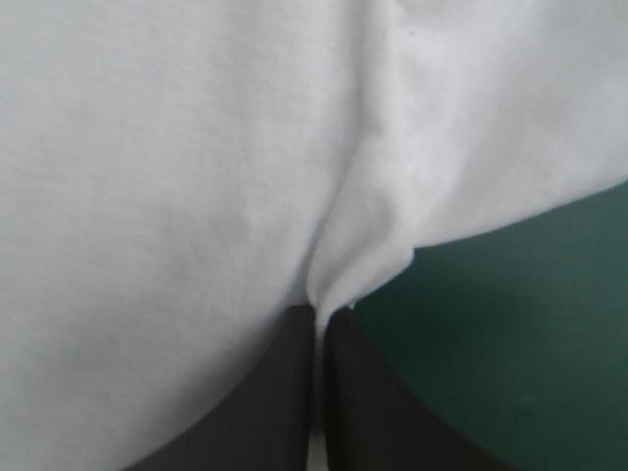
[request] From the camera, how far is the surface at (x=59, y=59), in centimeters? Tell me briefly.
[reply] The range from the camera to the surface at (x=59, y=59) is 10.5 cm.
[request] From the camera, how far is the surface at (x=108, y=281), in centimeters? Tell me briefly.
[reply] The range from the camera to the surface at (x=108, y=281) is 11.2 cm.
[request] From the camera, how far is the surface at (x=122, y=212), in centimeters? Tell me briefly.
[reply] The range from the camera to the surface at (x=122, y=212) is 11.0 cm.
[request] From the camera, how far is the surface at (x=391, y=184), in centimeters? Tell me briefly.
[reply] The range from the camera to the surface at (x=391, y=184) is 10.6 cm.
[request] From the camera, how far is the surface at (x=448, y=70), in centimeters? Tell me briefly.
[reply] The range from the camera to the surface at (x=448, y=70) is 10.5 cm.
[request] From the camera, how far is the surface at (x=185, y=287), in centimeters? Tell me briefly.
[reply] The range from the camera to the surface at (x=185, y=287) is 11.2 cm.
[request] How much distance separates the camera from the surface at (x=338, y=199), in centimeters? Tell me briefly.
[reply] The surface at (x=338, y=199) is at a depth of 10.9 cm.
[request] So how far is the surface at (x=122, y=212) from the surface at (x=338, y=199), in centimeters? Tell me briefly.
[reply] The distance of the surface at (x=122, y=212) from the surface at (x=338, y=199) is about 4.9 cm.
